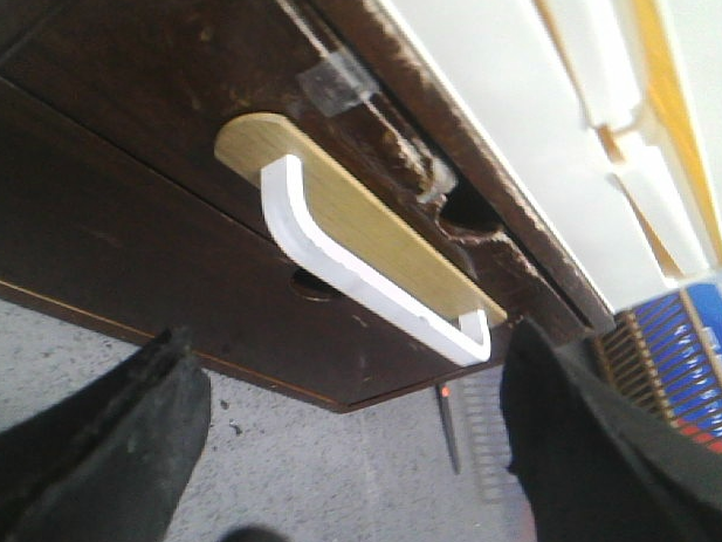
Measured from the camera, the surface at column 88, row 429 is 2.9 inches away.
Measured from the camera, the surface at column 296, row 344 is 12.8 inches away.
Measured from the camera, the surface at column 453, row 396 is 25.0 inches away.
Measured from the camera, the surface at column 407, row 314 is 9.0 inches away.
Measured from the camera, the surface at column 380, row 522 is 17.2 inches away.
